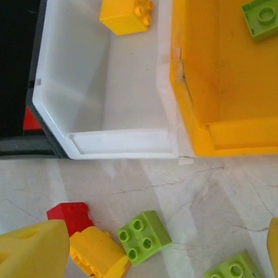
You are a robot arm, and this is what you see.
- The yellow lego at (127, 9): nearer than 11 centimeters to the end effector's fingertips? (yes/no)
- No.
